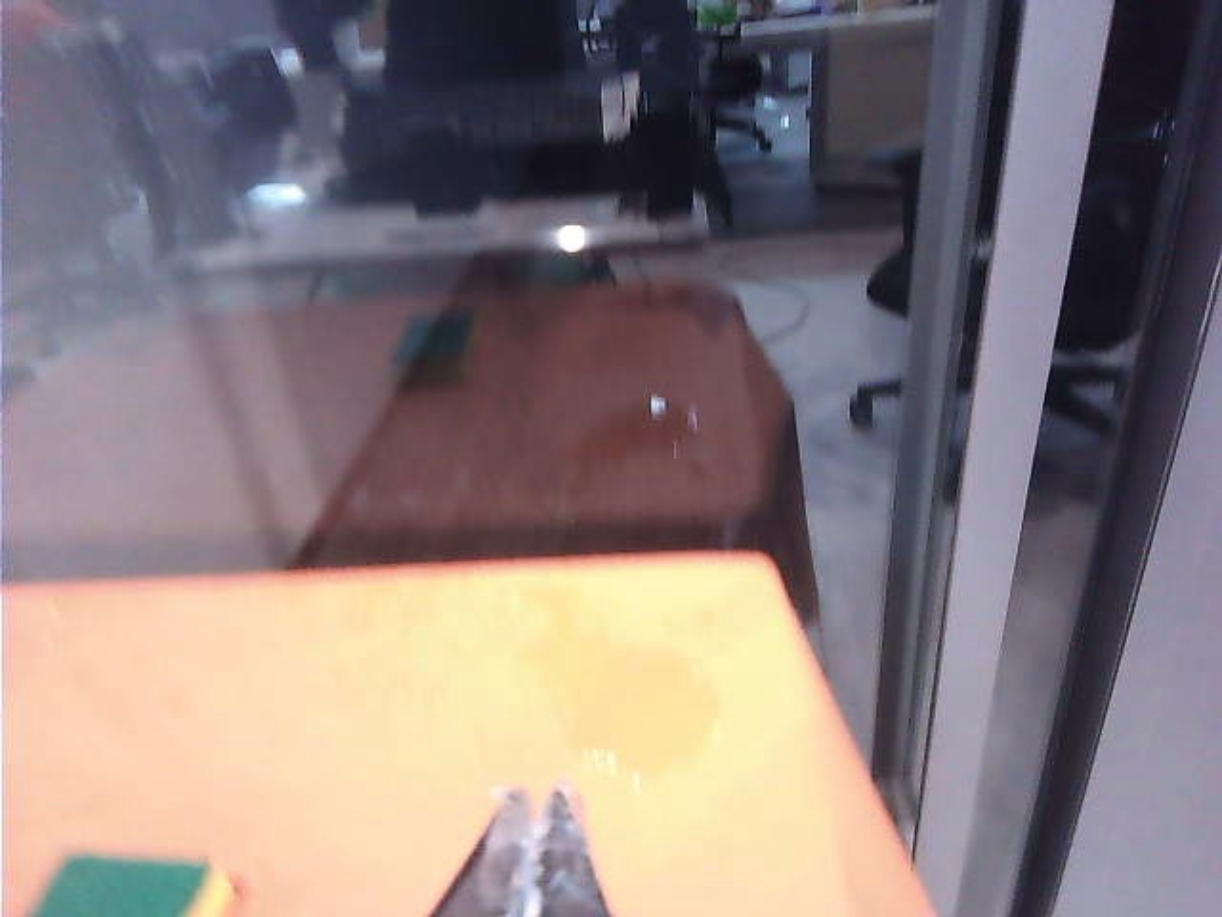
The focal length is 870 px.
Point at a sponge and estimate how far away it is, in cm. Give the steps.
Location: (126, 889)
Opposite edges: (48, 885), (228, 885)
Apparent size = 228 − 48 = 180 px
Actual size ≈ 7.1 cm
Distance = focal length × actual size ÷ apparent size = 870 × 7.1 ÷ 180 = 34.3 cm
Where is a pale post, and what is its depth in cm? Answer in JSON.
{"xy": [974, 480], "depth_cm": 47.2}
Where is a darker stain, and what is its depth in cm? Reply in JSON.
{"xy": [640, 698], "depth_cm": 45.4}
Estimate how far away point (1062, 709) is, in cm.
62.0
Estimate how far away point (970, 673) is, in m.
0.535
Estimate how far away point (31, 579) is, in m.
0.598
